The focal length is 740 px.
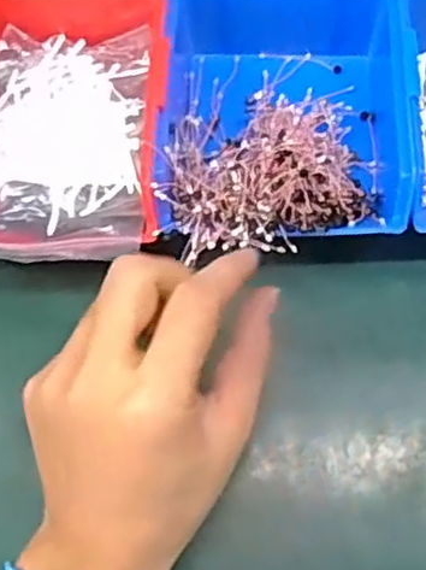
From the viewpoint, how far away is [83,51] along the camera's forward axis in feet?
1.345

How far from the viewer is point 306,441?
0.368m

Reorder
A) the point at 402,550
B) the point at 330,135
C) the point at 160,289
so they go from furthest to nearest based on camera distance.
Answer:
1. the point at 330,135
2. the point at 402,550
3. the point at 160,289

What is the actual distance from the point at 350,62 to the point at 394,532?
0.845 ft

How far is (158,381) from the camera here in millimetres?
272

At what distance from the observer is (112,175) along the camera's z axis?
380mm

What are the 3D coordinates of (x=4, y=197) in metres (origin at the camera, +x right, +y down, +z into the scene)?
(-0.103, -0.044, 0.375)

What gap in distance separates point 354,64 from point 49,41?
0.567 feet

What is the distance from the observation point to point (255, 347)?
0.322 meters

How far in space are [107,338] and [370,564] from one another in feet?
0.559

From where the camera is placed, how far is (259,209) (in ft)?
1.173

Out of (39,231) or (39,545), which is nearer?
(39,545)

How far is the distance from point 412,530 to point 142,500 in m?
0.141

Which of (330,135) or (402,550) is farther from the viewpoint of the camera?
(330,135)

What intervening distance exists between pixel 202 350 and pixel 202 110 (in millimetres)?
185

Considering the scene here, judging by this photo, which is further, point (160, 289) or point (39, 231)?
point (39, 231)

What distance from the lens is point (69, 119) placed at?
39.2 cm

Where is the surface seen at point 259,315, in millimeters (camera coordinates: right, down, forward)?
(20, 13, 323)

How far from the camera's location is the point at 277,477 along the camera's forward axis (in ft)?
1.179

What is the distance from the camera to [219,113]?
0.417 m

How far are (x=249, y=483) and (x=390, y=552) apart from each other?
73 millimetres

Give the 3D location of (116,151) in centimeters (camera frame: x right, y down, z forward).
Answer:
(-5.0, -7.0, 38.6)

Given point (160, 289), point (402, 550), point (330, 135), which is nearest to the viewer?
point (160, 289)
